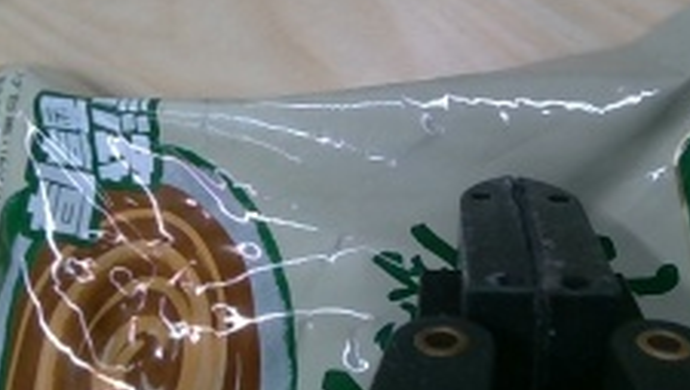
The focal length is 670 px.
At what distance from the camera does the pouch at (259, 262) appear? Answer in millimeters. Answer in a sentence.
From the lens, the pouch at (259, 262) is about 103 millimeters away.
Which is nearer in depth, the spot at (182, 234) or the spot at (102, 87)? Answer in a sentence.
In this photo, of the spot at (182, 234) and the spot at (102, 87), the one closer to the camera is the spot at (182, 234).
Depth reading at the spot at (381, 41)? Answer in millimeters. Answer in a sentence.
The distance between the lens and the spot at (381, 41) is 129 millimeters.
